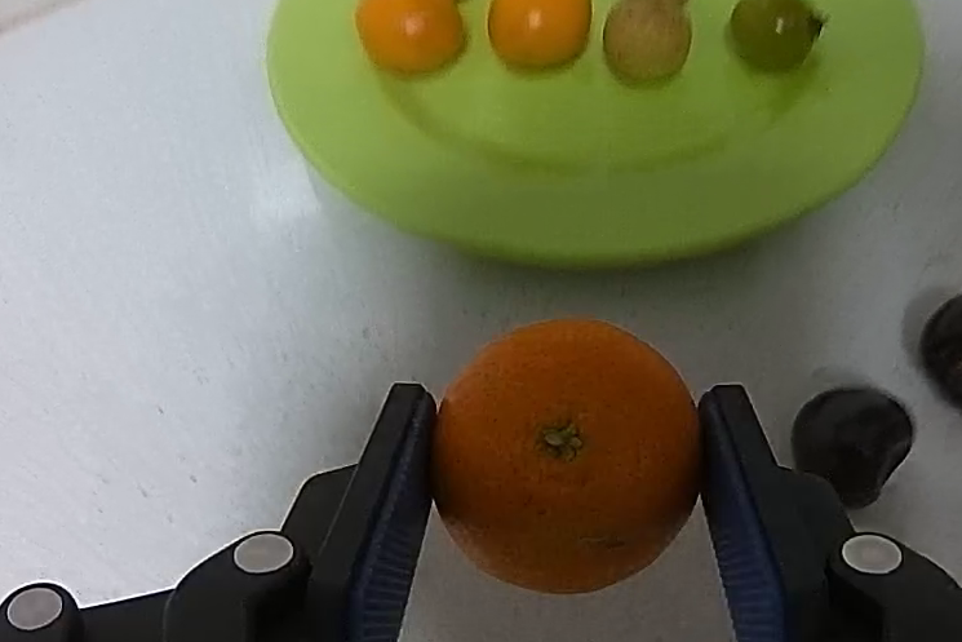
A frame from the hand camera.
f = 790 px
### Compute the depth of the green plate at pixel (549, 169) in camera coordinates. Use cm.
22

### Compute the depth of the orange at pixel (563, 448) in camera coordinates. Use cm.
10

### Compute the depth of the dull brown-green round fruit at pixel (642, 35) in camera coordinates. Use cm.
23

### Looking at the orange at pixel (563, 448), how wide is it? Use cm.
4

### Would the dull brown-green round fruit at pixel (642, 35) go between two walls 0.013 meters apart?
nope

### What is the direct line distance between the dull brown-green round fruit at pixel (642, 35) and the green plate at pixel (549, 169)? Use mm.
49

